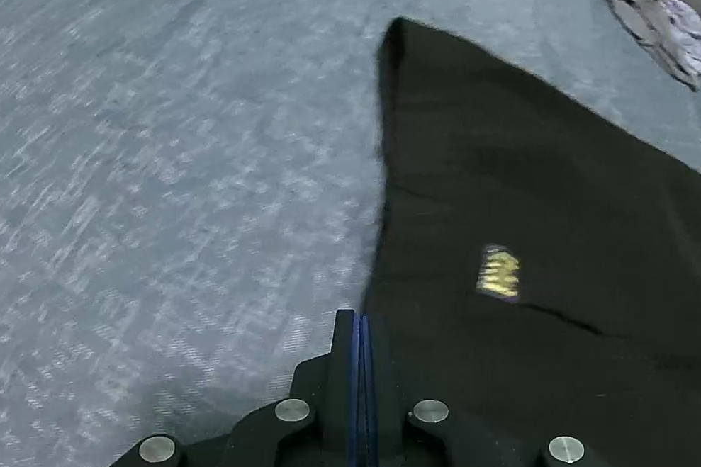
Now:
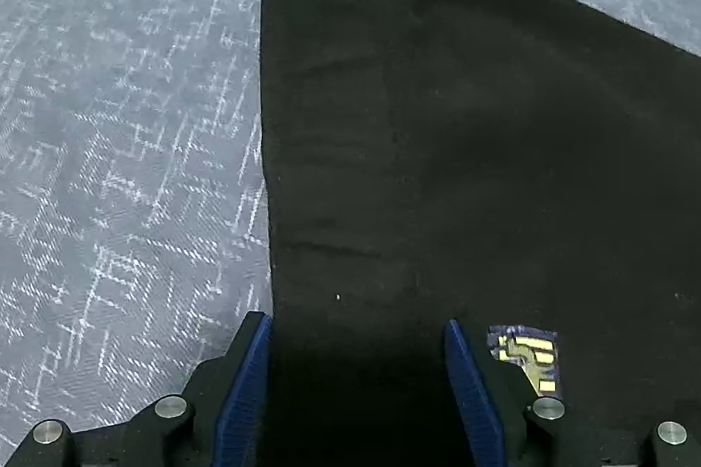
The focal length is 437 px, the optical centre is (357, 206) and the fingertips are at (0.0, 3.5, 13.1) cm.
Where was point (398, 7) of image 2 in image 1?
[465, 87]
